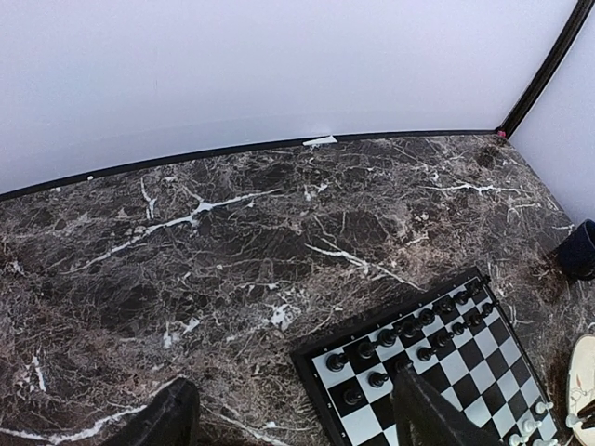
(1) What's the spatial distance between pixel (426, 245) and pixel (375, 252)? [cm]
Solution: Approximately 8.3 centimeters.
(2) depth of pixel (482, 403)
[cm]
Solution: Close to 27.2 centimeters.
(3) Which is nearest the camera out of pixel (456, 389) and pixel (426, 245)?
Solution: The nearer one is pixel (456, 389).
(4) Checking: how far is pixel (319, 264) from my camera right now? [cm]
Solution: It's roughly 36.6 centimeters from the lens.
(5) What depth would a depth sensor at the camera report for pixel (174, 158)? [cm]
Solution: The depth is 42.2 centimeters.
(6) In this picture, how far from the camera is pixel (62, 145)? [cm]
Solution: About 34.7 centimeters from the camera.
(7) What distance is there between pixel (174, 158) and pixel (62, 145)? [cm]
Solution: Just about 16.3 centimeters.
